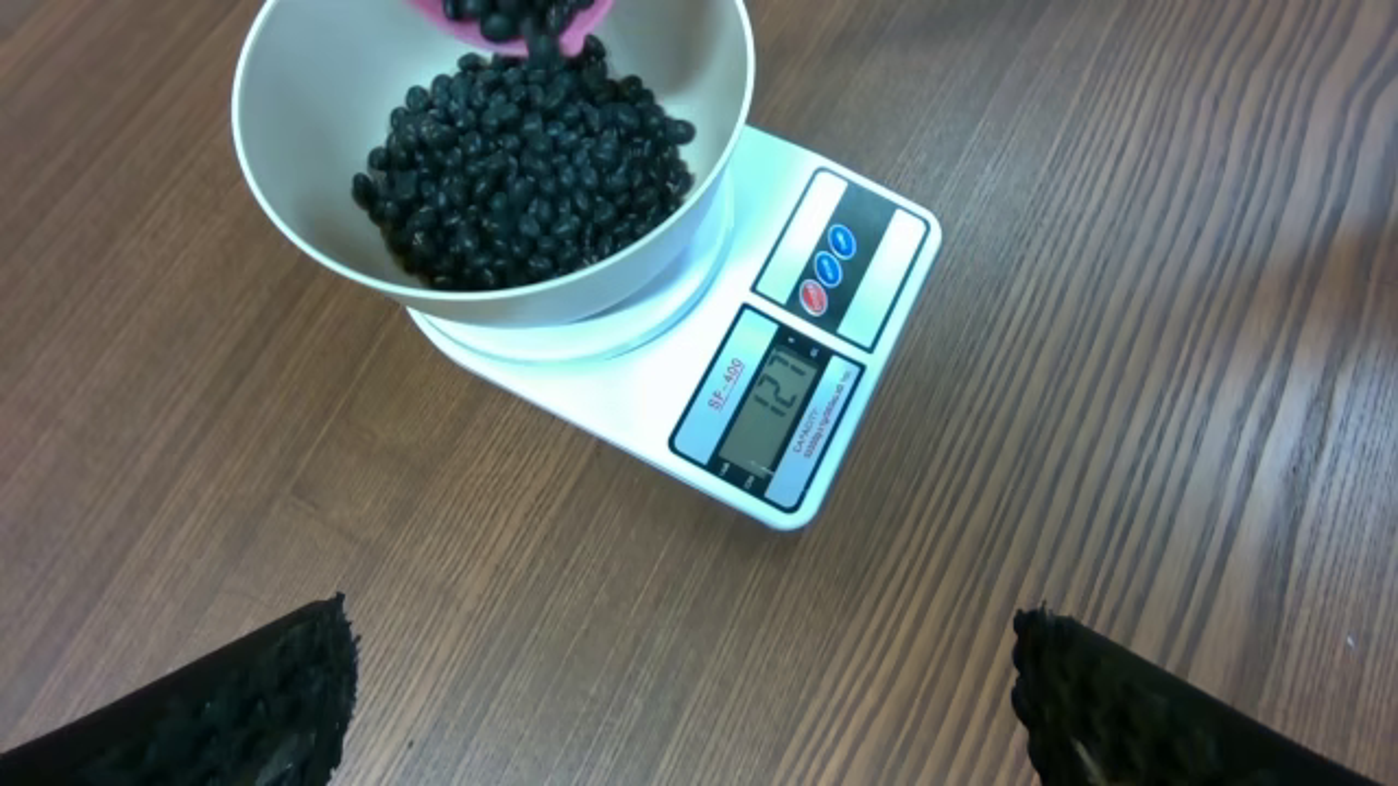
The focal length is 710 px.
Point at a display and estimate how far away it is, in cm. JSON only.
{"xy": [759, 429], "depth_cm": 27.5}
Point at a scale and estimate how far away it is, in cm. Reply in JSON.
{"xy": [715, 374], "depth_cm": 27.9}
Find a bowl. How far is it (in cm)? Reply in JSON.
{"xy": [337, 55], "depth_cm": 25.8}
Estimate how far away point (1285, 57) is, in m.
0.35
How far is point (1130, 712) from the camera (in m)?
0.07
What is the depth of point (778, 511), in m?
0.27
